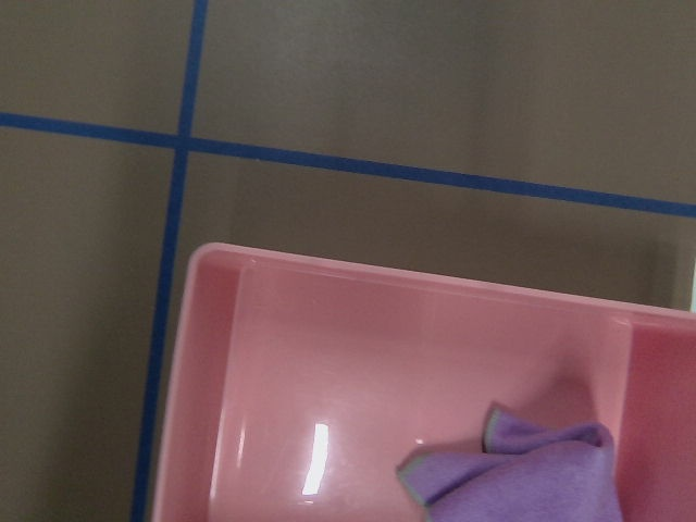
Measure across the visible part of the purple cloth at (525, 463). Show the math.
Real span ≈ 14.3 cm
Endpoints: (402, 463), (614, 463)
Span in the image = 614 - 402 = 212 px
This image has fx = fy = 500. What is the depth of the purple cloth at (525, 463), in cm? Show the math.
Depth = focal length * real span / span in the image = 500 * 14.3 / 212 = 33.7 cm
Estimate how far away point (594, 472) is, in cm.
31.5
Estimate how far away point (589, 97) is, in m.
0.39
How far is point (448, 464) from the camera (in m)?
0.36
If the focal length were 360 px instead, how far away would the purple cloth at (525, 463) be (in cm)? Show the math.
Depth = focal length * real span / span in the image = 360 * 14.3 / 212 = 24.3 cm
